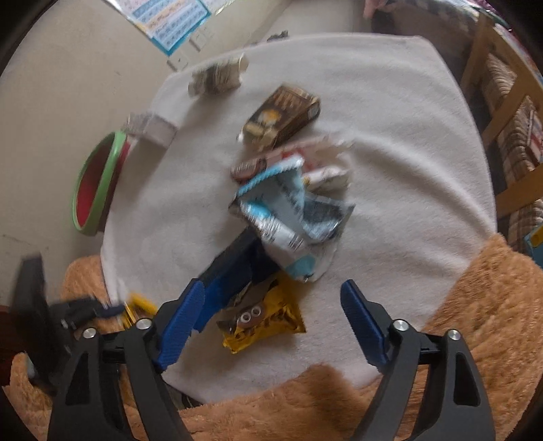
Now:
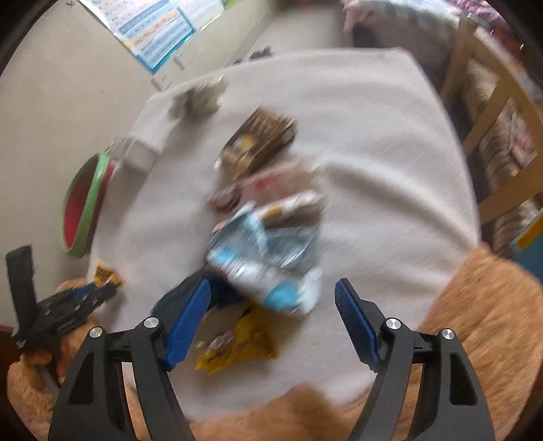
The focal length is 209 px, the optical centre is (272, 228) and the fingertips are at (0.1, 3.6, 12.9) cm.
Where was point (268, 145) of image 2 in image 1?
[293, 120]
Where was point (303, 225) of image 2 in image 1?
[329, 197]
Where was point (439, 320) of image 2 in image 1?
[456, 304]
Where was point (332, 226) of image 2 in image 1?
[356, 202]
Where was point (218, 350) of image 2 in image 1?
[244, 326]
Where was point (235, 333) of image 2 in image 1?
[263, 307]
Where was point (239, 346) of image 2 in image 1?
[266, 321]
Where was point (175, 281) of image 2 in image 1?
[193, 254]
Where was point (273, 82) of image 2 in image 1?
[295, 62]
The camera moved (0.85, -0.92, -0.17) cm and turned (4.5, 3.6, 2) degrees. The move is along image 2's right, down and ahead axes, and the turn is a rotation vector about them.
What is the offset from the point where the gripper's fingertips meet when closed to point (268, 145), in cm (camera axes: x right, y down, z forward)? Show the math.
Match in image 1: (293, 120)
Lens distortion: too large to triangulate
Estimated depth ≈ 18.7 cm
Right of the camera ≈ -0.3 cm
Down from the camera ≈ -7.9 cm
Offset = (right, down, depth) − fingertips = (-0.3, -7.9, 18.7) − (0.1, 3.6, 12.9) = (-0.4, -11.5, 5.8) cm
Between the fingers? no
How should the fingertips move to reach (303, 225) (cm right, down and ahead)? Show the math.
Match in image 1: (329, 197)
Lens distortion: too large to triangulate
Estimated depth ≈ 16.1 cm
Right of the camera = (x − centre x) × depth ÷ focal length = (303 − 272) × 16.1 ÷ 209 = 2.4 cm
Down from the camera = (y − centre y) × depth ÷ focal length = (225 − 228) × 16.1 ÷ 209 = -0.2 cm
Offset = (right, down, depth) − fingertips = (2.4, -0.2, 16.1) − (0.1, 3.6, 12.9) = (2.3, -3.8, 3.2) cm
Between the fingers? no
